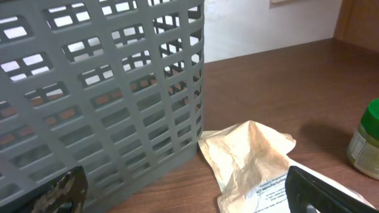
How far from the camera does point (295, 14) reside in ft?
1.878

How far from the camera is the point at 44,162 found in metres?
0.168

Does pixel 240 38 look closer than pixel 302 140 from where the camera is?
No

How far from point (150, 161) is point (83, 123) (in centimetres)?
11.3

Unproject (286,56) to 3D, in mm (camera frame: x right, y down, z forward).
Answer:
(297, -148, 572)

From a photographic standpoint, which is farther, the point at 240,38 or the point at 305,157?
the point at 240,38

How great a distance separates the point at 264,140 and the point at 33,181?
0.799ft

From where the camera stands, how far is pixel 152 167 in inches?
10.41

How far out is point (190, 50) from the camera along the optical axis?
7.54 inches

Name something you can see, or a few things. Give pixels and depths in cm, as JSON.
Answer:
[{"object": "green lid", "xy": [372, 119], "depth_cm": 21.8}, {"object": "crumpled beige packet", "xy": [248, 160], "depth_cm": 24.9}]

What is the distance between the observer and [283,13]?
1.860ft

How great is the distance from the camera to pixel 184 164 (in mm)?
306

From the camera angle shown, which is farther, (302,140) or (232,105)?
(232,105)

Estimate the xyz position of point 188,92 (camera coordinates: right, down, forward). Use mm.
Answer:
(1, -16, 225)

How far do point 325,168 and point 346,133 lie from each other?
0.089 m

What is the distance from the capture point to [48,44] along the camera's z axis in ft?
0.403

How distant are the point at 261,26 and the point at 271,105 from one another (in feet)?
1.007

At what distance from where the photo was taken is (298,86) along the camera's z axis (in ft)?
1.426
